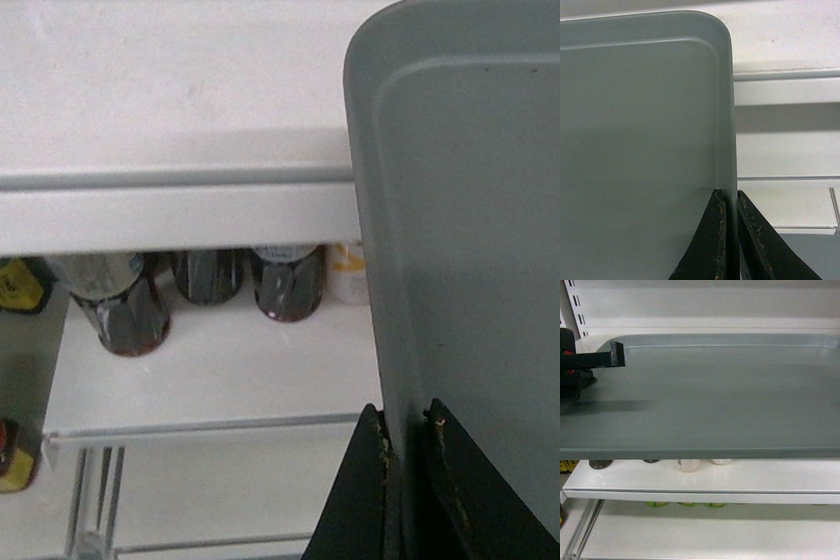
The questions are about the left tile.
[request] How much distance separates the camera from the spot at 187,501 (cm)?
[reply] 72 cm.
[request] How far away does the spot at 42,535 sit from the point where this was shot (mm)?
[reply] 702 mm.
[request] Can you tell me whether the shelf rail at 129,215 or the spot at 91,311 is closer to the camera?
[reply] The shelf rail at 129,215.
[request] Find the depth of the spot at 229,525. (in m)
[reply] 0.70 m.
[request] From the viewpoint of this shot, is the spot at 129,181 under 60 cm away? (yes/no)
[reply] Yes.
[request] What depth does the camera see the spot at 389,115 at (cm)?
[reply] 14 cm.
